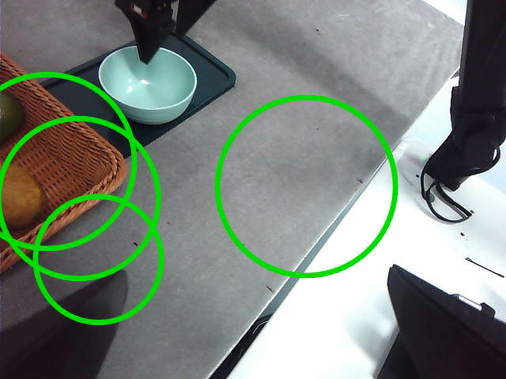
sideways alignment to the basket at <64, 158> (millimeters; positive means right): -226
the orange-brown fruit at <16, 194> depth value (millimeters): 346
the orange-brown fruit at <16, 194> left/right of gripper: left
